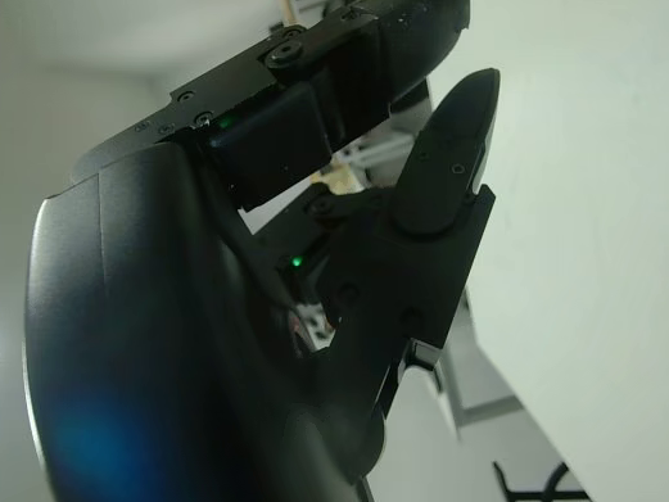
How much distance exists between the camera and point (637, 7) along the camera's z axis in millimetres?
191

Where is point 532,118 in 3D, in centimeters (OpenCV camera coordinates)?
(15.9, -10.7, 31.3)

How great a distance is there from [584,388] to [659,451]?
0.269 ft

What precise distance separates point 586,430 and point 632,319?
0.191 metres

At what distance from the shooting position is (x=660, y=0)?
0.178 meters

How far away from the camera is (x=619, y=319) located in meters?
0.294

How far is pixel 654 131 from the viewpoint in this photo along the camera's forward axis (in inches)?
8.25

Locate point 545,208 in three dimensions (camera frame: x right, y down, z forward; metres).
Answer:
(0.184, -0.037, 0.340)

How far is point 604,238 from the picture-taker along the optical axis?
0.279m

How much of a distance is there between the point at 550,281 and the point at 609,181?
0.142m

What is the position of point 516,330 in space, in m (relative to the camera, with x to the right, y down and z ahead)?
(0.232, 0.101, 0.497)

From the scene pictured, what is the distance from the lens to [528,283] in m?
0.421

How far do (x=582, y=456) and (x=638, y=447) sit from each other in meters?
0.127

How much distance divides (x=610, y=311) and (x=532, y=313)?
138mm

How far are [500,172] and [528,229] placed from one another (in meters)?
0.064

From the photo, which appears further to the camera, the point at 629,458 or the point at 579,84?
the point at 629,458

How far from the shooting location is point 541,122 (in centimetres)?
30.2

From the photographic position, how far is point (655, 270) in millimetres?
244

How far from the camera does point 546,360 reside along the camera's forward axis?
443mm
